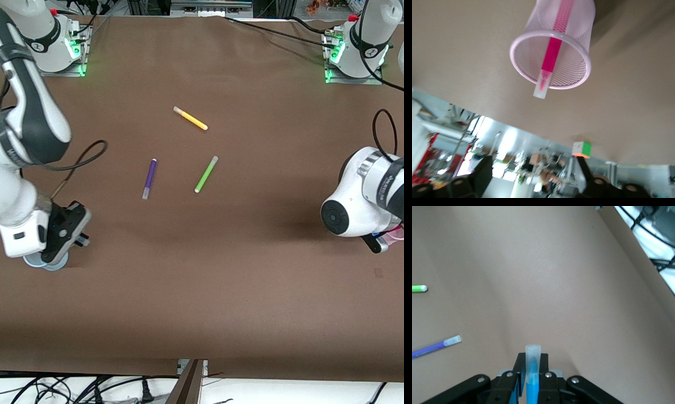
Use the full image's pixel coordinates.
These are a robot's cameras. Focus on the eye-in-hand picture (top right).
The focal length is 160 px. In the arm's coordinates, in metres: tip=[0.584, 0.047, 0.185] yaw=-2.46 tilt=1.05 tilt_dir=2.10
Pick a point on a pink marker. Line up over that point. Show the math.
Pink marker: at (551, 58)
Going straight down, the gripper lands at: (555, 80)
Offset right in the picture ≈ -0.009 m
Offset up in the picture ≈ 0.030 m
Picture right, in the arm's axes = (cos(yaw), sin(yaw)) = (cos(-2.46), sin(-2.46)) = (-0.777, -0.630)
Picture up, in the arm's axes = (-sin(yaw), cos(yaw)) = (0.630, -0.777)
Move = offset right × picture right + offset up × picture up = -0.009 × (-0.777, -0.630) + 0.030 × (0.630, -0.777) = (0.026, -0.018) m
New position = tip + move = (0.584, 0.047) + (0.026, -0.018) = (0.610, 0.029) m
Distance to move = √(0.026² + (-0.018)²) = 0.032 m
Already lined up (within 0.02 m)? 0.032 ≥ 0.02, so no
